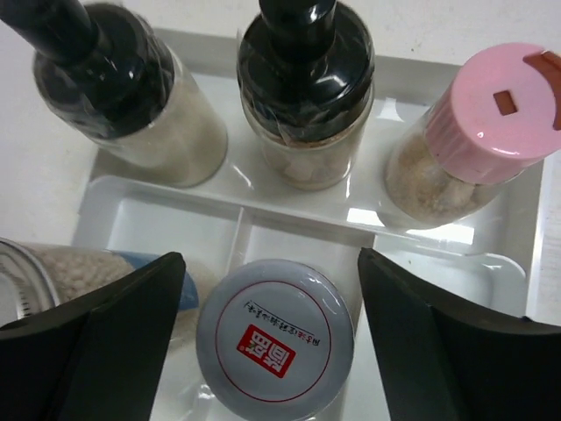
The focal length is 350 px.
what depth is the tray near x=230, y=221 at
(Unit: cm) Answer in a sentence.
It's roughly 23.8 cm from the lens.

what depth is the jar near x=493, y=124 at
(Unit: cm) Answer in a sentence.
It's roughly 12.4 cm from the lens.

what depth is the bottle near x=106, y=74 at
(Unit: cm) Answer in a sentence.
It's roughly 14.1 cm from the lens.

